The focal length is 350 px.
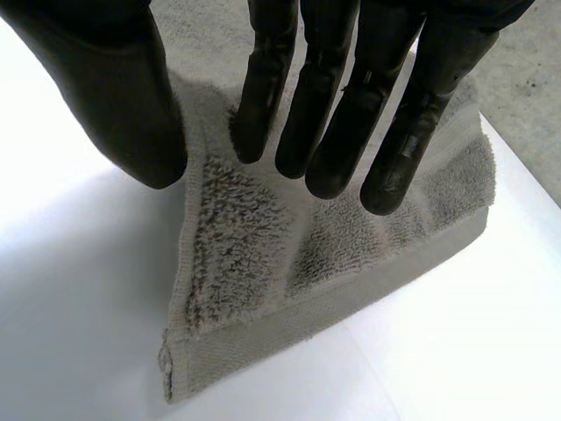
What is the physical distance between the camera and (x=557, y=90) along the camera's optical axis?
19.91 inches

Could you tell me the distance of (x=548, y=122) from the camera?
0.522 meters

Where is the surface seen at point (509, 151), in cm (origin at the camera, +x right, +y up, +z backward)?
(37.6, 9.1, -55.3)

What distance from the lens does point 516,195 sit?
18.34 inches

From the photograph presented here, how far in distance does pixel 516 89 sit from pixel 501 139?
7.8 centimetres

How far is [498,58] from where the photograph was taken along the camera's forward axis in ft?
1.790

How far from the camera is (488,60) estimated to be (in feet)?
1.819

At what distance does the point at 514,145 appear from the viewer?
0.558m

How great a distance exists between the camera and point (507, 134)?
56.1cm

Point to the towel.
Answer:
[264, 264]

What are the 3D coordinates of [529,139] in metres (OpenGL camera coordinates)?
(0.400, 0.108, -0.544)

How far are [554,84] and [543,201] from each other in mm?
174

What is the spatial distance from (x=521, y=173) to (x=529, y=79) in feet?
0.475

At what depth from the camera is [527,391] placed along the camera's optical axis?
238 mm

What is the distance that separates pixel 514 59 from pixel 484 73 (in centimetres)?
4.3
